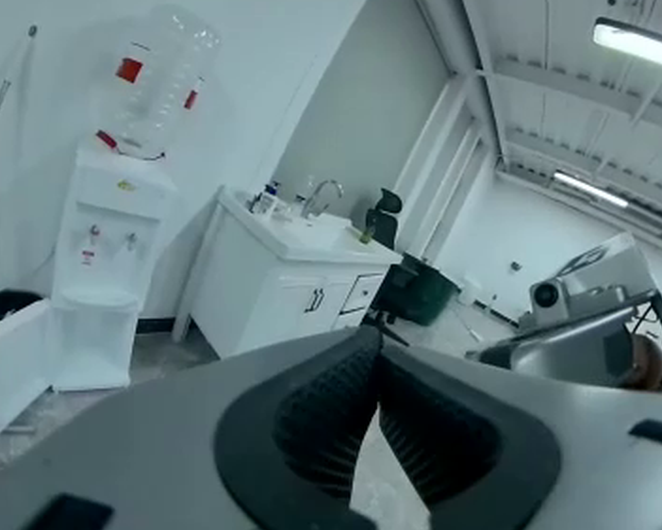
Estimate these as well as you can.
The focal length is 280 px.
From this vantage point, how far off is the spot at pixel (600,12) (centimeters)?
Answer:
About 90.2 cm
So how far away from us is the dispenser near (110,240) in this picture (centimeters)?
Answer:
About 76.2 cm
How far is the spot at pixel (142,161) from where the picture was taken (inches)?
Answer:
About 30.6 in
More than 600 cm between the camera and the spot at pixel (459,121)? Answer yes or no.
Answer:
No
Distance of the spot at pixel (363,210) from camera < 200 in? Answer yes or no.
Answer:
Yes
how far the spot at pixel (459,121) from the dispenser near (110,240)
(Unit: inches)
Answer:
About 138.3 in
